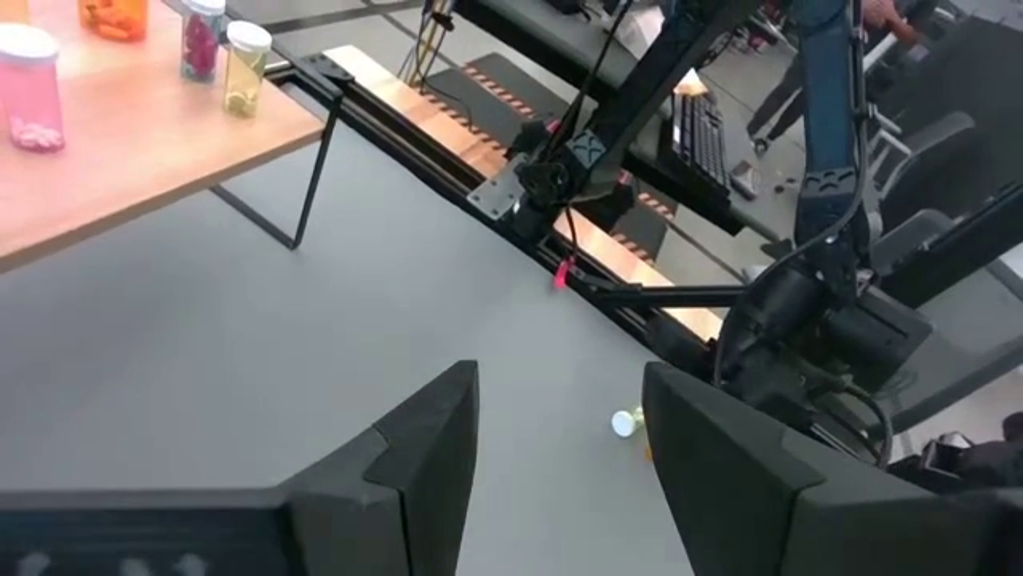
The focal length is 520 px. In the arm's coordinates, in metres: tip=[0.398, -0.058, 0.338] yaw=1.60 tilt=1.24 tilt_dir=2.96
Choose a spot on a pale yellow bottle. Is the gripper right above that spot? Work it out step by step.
Pale yellow bottle: pixel (250, 39)
Spot straight below the gripper: below the picture
Gap right in the picture ≈ -0.154 m
Gap up in the picture ≈ 0.302 m
Picture right, in the arm's axes = (cos(yaw), sin(yaw)) = (cos(1.60), sin(1.60)) = (-0.029, 1.000)
Picture up, in the arm's axes = (-sin(yaw), cos(yaw)) = (-1.000, -0.029)
Move = gap right × picture right + gap up × picture up = -0.154 × (-0.029, 1.000) + 0.302 × (-1.000, -0.029) = (-0.298, -0.163) m
New position = tip + move = (0.398, -0.058) + (-0.298, -0.163) = (0.100, -0.221) m
Distance to move = √((-0.298)² + (-0.163)²) = 0.340 m
Lined up (within 0.02 m)? 0.340 ≥ 0.02, so no
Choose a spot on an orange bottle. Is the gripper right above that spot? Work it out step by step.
Orange bottle: pixel (119, 24)
Spot straight below the gripper: below the picture
Gap right in the picture ≈ -0.244 m
Gap up in the picture ≈ 0.330 m
Picture right, in the arm's axes = (cos(yaw), sin(yaw)) = (cos(1.60), sin(1.60)) = (-0.029, 1.000)
Picture up, in the arm's axes = (-sin(yaw), cos(yaw)) = (-1.000, -0.029)
Move = gap right × picture right + gap up × picture up = -0.244 × (-0.029, 1.000) + 0.330 × (-1.000, -0.029) = (-0.323, -0.254) m
New position = tip + move = (0.398, -0.058) + (-0.323, -0.254) = (0.075, -0.312) m
Distance to move = √((-0.323)² + (-0.254)²) = 0.411 m
Lined up (within 0.02 m)? 0.411 ≥ 0.02, so no
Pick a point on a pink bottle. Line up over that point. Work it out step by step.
Pink bottle: pixel (29, 96)
Spot straight below the gripper: below the picture
Gap right in the picture ≈ -0.218 m
Gap up in the picture ≈ 0.197 m
Picture right, in the arm's axes = (cos(yaw), sin(yaw)) = (cos(1.60), sin(1.60)) = (-0.029, 1.000)
Picture up, in the arm's axes = (-sin(yaw), cos(yaw)) = (-1.000, -0.029)
Move = gap right × picture right + gap up × picture up = -0.218 × (-0.029, 1.000) + 0.197 × (-1.000, -0.029) = (-0.191, -0.224) m
New position = tip + move = (0.398, -0.058) + (-0.191, -0.224) = (0.207, -0.282) m
Distance to move = √((-0.191)² + (-0.224)²) = 0.294 m
Already lined up (within 0.02 m)? 0.294 ≥ 0.02, so no
